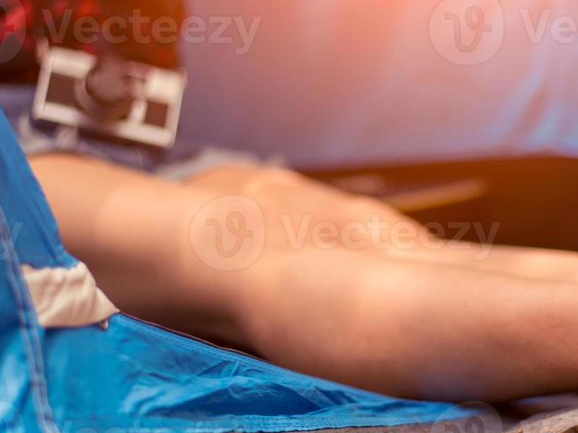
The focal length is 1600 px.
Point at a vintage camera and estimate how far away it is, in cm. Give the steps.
Location: (110, 97)
Opposite edges: (39, 81), (178, 112)
Apparent span = √((178 - 39)² + (112 - 81)²) = 142 px
Actual span ≈ 12.2 cm
Depth = focal length × actual span / apparent span = 1600 × 12.2 / 142 = 137.5 cm
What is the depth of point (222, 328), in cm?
120.4
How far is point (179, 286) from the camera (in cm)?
119.5
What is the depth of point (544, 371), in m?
1.159
